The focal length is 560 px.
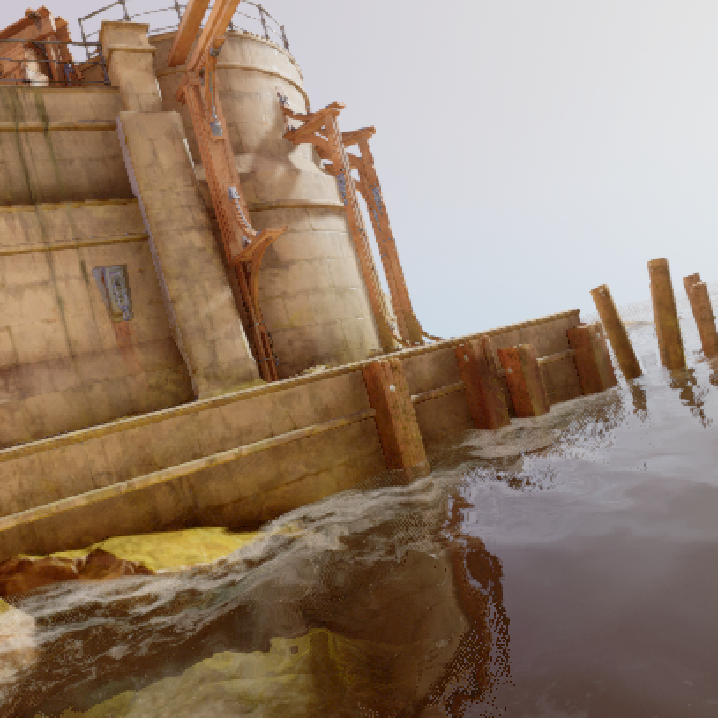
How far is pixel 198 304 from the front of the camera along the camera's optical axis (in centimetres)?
925

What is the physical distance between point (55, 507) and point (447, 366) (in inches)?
228

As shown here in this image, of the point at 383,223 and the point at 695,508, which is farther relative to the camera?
the point at 383,223

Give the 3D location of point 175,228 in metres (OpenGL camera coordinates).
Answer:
(-3.16, 2.23, -9.40)

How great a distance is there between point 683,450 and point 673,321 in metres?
2.41

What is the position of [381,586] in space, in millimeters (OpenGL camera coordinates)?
(225, -2481, -6151)

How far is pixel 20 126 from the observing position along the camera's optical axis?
28.6 ft

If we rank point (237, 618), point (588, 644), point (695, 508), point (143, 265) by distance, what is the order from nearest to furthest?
point (588, 644) → point (237, 618) → point (695, 508) → point (143, 265)

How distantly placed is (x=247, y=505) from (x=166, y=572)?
62.2 inches

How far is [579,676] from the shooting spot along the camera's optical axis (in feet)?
12.8

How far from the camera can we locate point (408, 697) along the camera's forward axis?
344 centimetres

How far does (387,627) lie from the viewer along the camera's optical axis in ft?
16.9

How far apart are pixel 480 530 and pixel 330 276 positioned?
5.74m

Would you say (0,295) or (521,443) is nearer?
(0,295)

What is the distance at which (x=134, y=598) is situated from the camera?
5252 mm

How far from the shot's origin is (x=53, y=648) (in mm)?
5086

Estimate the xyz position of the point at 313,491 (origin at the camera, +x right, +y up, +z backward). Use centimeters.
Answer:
(-63, -174, -734)

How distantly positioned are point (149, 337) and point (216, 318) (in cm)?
119

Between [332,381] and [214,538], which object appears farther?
[332,381]

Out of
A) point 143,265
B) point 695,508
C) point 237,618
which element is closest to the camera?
point 237,618

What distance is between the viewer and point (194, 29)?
31.9ft

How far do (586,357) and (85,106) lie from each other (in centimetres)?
966

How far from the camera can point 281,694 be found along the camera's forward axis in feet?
10.6
